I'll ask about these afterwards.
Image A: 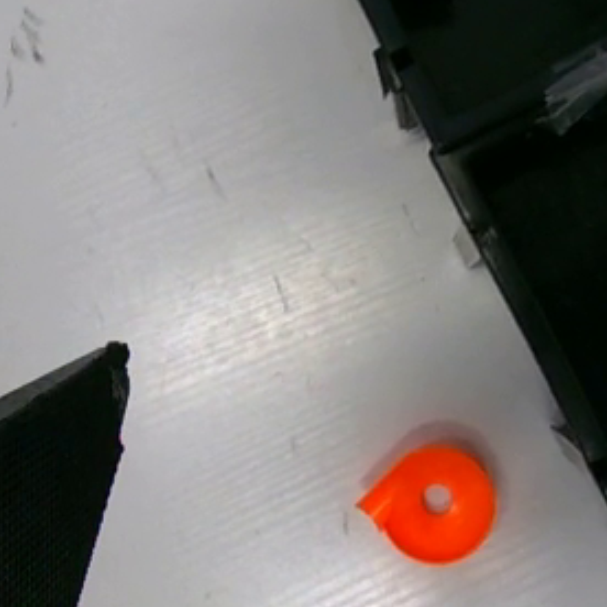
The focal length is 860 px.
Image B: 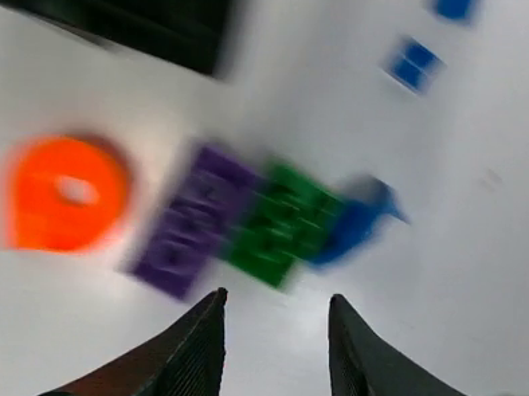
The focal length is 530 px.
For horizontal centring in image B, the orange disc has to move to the right.
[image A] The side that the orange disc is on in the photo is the right.
